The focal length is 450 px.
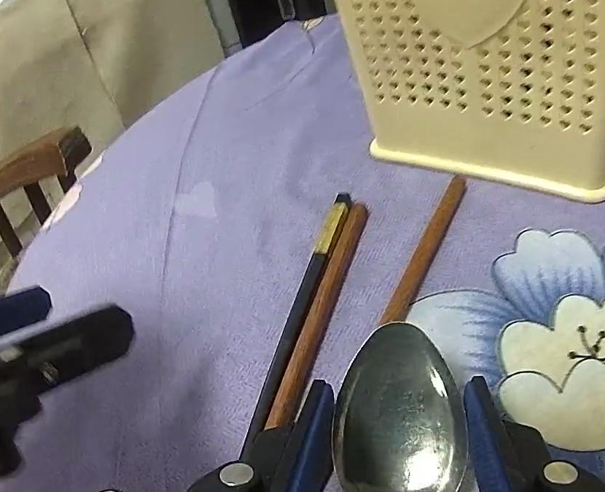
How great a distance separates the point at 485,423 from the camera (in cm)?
8.8

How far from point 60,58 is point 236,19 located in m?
0.42

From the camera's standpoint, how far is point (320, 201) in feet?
0.76

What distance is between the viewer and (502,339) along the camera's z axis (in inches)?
5.58

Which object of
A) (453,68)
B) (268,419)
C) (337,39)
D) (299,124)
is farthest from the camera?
(337,39)

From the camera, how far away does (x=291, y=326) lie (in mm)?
171

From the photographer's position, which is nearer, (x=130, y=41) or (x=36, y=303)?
(x=36, y=303)

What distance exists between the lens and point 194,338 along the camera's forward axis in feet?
0.62

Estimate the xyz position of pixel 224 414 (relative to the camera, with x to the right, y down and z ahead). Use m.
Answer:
(-0.031, 0.061, 0.157)

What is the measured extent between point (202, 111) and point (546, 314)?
1.078ft

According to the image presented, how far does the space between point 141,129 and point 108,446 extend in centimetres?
31.5

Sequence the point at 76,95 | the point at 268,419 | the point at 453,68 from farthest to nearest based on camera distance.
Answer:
the point at 76,95 → the point at 453,68 → the point at 268,419

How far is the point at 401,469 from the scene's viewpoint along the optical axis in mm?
103

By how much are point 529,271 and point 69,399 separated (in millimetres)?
215

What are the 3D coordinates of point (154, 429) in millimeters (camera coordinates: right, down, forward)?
(-62, 70, 161)

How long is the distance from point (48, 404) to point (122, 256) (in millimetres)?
98

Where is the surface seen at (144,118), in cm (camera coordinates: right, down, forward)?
(-16.4, -12.8, 42.4)

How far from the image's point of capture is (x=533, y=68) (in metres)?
0.15

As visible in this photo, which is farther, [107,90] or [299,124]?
[107,90]

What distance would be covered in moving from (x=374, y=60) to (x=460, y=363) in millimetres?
146

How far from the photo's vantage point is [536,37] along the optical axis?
0.14m

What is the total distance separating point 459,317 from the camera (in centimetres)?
15.4

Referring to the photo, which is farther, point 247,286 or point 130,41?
point 130,41
